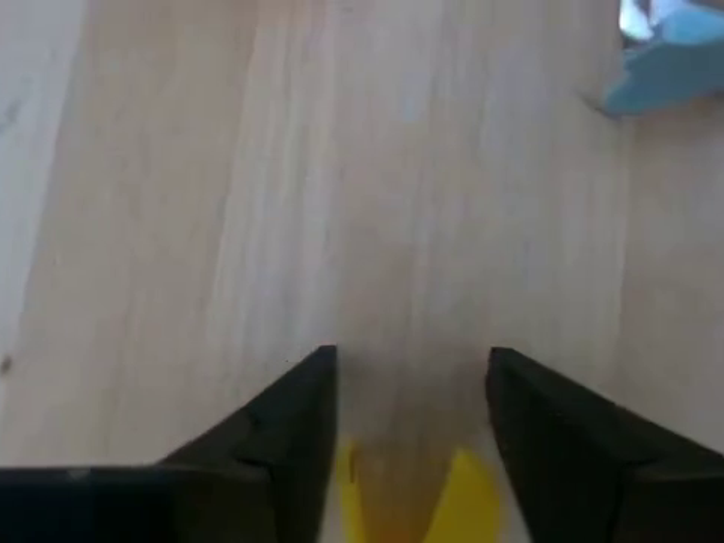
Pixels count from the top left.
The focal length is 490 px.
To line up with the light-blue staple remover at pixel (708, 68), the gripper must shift right.
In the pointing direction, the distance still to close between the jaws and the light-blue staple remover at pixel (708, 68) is 0.3 inches.
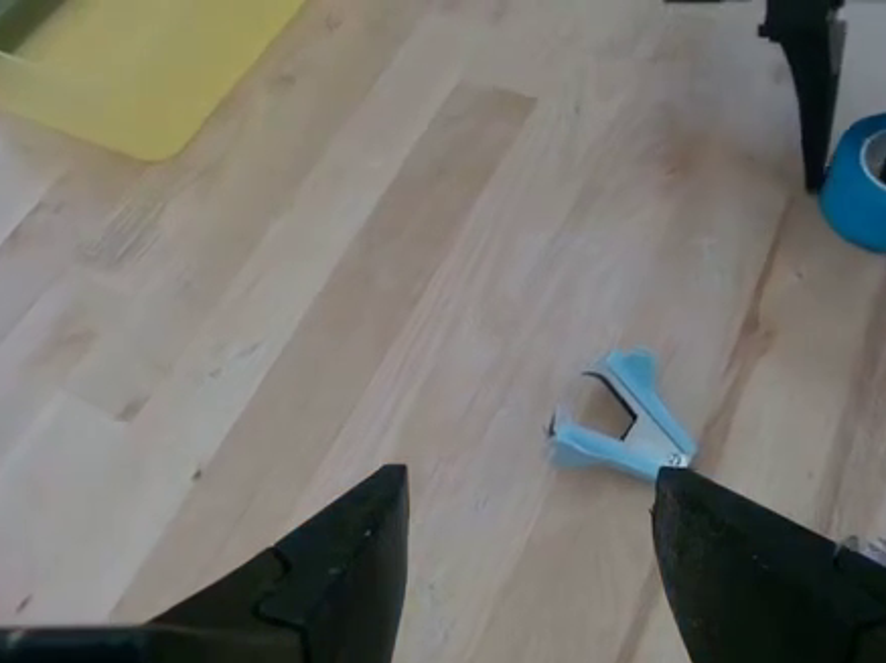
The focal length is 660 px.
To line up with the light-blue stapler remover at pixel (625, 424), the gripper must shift right.
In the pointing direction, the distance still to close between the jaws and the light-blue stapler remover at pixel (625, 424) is 6.0 inches.
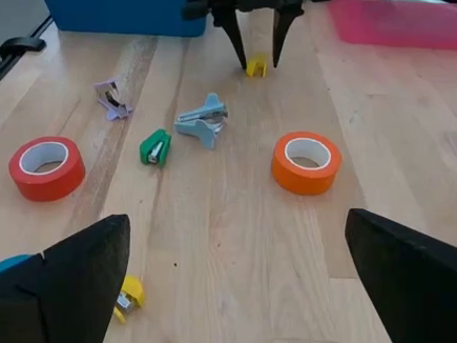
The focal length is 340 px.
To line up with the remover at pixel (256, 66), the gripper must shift right.
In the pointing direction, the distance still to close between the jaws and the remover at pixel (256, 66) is 14.5 inches.
